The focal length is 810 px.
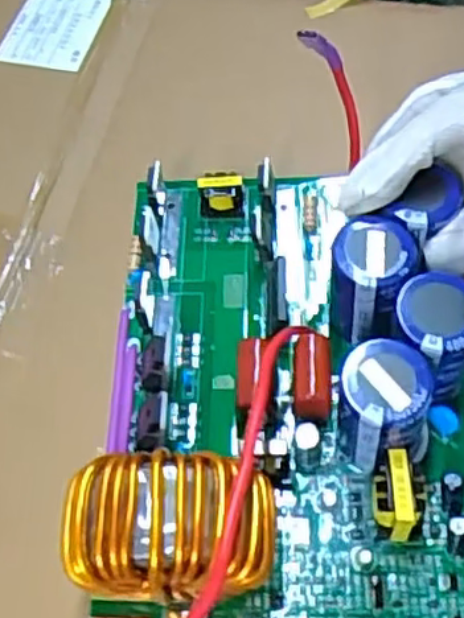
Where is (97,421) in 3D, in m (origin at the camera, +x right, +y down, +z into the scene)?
(-0.054, 0.044, 0.329)

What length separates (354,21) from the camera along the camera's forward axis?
16.56 inches

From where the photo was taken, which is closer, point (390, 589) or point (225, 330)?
point (390, 589)

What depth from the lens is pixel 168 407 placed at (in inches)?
12.59

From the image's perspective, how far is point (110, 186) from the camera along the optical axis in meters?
0.38

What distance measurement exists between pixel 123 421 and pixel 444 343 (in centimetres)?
12.8

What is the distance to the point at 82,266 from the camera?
0.36 meters

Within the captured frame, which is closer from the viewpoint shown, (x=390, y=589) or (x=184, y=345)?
(x=390, y=589)

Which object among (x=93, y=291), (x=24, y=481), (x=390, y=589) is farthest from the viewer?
(x=93, y=291)

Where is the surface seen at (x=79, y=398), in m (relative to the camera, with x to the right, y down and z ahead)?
(-0.062, 0.035, 0.333)

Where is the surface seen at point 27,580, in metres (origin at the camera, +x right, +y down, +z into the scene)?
(-0.073, 0.095, 0.301)

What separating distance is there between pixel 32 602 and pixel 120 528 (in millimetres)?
77

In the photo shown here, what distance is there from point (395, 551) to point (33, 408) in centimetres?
14.8

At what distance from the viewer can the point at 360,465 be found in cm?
30.0

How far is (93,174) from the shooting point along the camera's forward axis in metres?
0.39

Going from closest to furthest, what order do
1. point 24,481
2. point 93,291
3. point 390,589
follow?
point 390,589 < point 24,481 < point 93,291

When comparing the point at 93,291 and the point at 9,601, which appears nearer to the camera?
the point at 9,601

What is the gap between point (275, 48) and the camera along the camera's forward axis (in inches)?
16.92

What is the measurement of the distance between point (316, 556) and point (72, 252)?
16.8 cm

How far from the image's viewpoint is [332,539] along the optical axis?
0.961ft

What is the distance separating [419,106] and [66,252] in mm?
169

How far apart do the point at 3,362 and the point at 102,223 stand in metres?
0.08

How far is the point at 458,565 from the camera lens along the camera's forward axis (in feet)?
0.94
